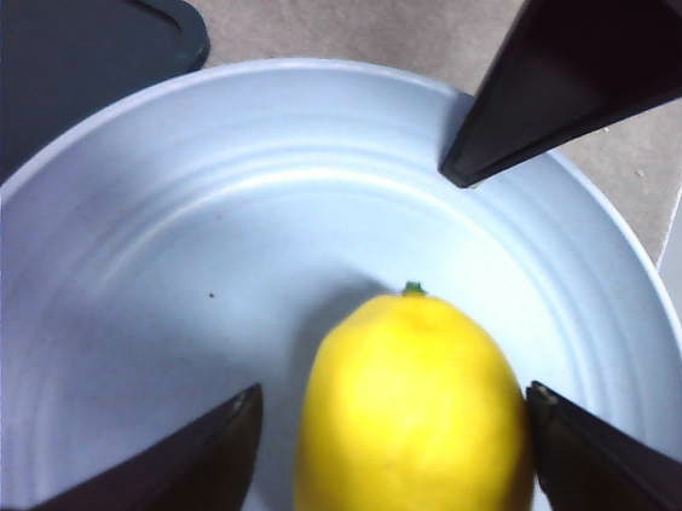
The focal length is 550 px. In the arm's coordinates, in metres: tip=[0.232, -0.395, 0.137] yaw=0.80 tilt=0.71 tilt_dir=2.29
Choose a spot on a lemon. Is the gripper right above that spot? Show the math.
Lemon: pixel (412, 489)
Going straight down, the gripper lands at: (400, 422)
Gap right in the picture ~ 0.001 m
Gap up in the picture ~ -0.014 m
Picture right, in the arm's axes = (cos(yaw), sin(yaw)) = (cos(0.80), sin(0.80)) = (0.697, 0.717)
Picture up, in the arm's axes = (-sin(yaw), cos(yaw)) = (-0.717, 0.697)
Move = gap right * picture right + gap up * picture up = 0.001 * (0.697, 0.717) + (-0.014) * (-0.717, 0.697) = (0.011, -0.009) m
Goal = tip + move = (0.232, -0.395) + (0.011, -0.009) = (0.243, -0.404) m
Length of the move = sqrt(0.011**2 + (-0.009)**2) = 0.014 m
Lined up (within 0.02 m)? 0.014 < 0.02, so yes
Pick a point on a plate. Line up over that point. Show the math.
Plate: pixel (162, 184)
Going straight down, the gripper lands at: (400, 422)
Gap right in the picture ~ -0.076 m
Gap up in the picture ~ 0.082 m
Picture right, in the arm's axes = (cos(yaw), sin(yaw)) = (cos(0.80), sin(0.80)) = (0.697, 0.717)
Picture up, in the arm's axes = (-sin(yaw), cos(yaw)) = (-0.717, 0.697)
Move = gap right * picture right + gap up * picture up = -0.076 * (0.697, 0.717) + 0.082 * (-0.717, 0.697) = (-0.112, 0.003) m
Goal = tip + move = (0.232, -0.395) + (-0.112, 0.003) = (0.120, -0.392) m
Length of the move = sqrt((-0.112)**2 + 0.003**2) = 0.112 m
Lined up to begin with (within 0.02 m)? 0.112 >= 0.02, so no
